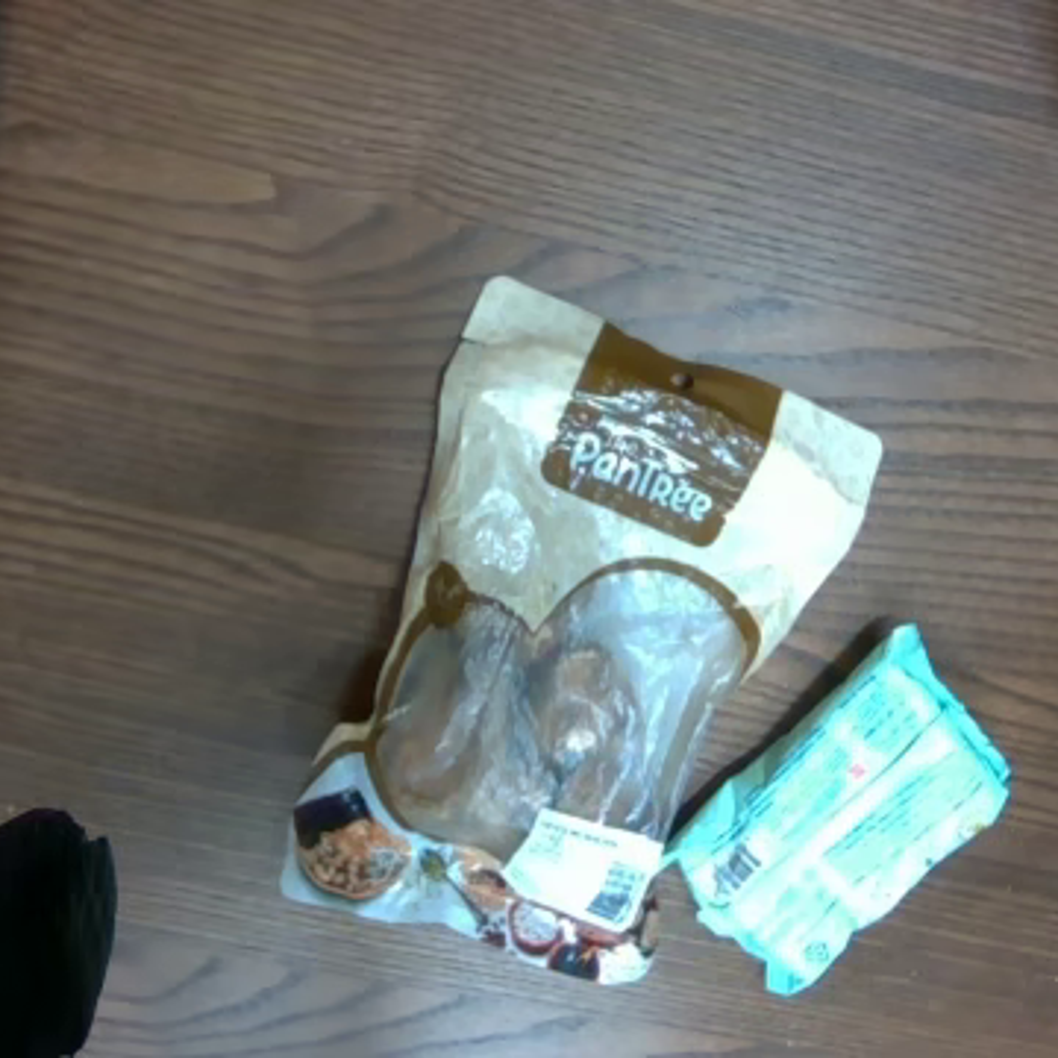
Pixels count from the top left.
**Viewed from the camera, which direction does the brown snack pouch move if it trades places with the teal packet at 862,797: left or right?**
right

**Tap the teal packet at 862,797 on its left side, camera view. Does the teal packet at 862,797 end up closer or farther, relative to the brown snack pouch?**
farther

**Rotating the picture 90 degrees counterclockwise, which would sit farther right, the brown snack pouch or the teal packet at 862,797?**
the teal packet

